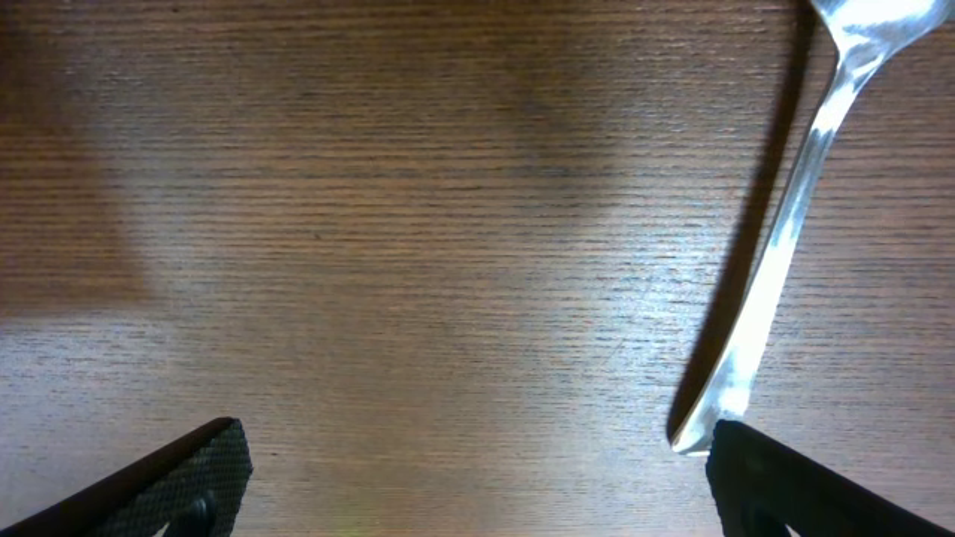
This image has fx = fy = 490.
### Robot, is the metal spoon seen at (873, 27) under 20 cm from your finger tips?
Yes

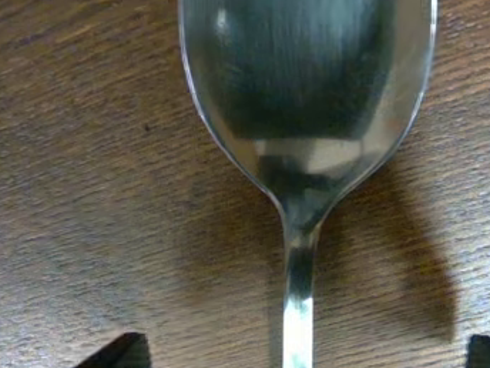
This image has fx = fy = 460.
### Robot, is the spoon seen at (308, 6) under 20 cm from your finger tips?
Yes

